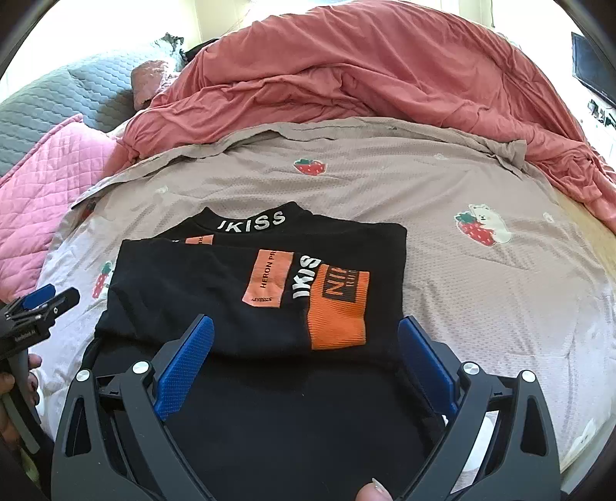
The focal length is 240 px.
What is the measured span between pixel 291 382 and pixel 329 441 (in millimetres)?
61

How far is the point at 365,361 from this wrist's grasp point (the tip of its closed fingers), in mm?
92

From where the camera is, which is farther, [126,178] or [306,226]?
[126,178]

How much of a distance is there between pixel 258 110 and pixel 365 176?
0.33 metres

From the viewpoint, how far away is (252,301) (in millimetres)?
225

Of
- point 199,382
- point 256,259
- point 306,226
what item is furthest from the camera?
point 306,226

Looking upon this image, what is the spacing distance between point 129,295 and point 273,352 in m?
0.19

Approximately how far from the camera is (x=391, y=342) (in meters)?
0.19

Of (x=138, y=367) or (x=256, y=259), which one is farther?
(x=256, y=259)

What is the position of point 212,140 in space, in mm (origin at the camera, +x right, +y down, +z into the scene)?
(-221, -269, 486)

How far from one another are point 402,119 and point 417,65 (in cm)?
18.5

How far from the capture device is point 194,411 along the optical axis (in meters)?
0.15

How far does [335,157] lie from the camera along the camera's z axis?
41.2 cm

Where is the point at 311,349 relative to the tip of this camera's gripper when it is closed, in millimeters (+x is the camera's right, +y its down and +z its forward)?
(4, 43, 57)

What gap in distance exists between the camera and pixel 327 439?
140 millimetres

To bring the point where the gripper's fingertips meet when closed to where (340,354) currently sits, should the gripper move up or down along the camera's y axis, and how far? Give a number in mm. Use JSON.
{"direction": "down", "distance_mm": 50}

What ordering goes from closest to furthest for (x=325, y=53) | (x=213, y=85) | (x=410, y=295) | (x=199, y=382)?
1. (x=199, y=382)
2. (x=410, y=295)
3. (x=325, y=53)
4. (x=213, y=85)

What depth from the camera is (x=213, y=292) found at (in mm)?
229

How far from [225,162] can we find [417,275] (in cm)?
42.2

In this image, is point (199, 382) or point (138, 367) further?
point (199, 382)

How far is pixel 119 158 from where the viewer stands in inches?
21.54

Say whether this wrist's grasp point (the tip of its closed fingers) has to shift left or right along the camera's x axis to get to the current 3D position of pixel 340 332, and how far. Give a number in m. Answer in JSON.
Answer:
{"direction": "right", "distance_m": 0.029}

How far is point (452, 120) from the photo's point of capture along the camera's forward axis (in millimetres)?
416

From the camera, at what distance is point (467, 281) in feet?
0.74

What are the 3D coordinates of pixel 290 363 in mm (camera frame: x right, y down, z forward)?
(-13, 94, 188)

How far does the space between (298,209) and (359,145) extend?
8.82 inches

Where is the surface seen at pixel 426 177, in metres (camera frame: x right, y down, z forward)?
(0.209, -0.132, 0.359)
